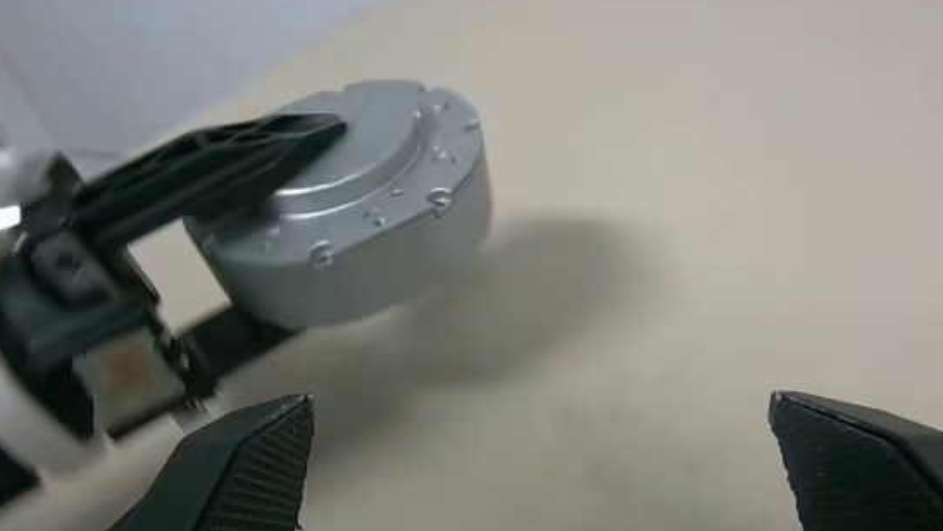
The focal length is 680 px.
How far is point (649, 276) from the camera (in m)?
0.233
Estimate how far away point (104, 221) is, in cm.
16.2
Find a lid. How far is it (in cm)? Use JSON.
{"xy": [354, 150], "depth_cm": 17.9}
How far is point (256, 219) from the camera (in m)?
0.177
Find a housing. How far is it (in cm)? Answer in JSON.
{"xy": [361, 195], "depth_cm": 17.3}
